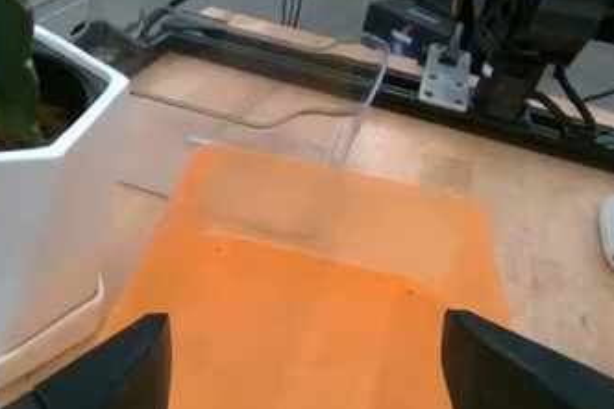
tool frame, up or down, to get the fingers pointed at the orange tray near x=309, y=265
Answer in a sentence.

In the gripper's own frame, the vertical direction toward the orange tray near x=309, y=265 is down.

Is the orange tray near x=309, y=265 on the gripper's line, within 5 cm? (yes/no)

no

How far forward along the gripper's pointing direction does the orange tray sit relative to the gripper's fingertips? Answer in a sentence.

The gripper's remaining advance to be level with the orange tray is 27.5 cm.

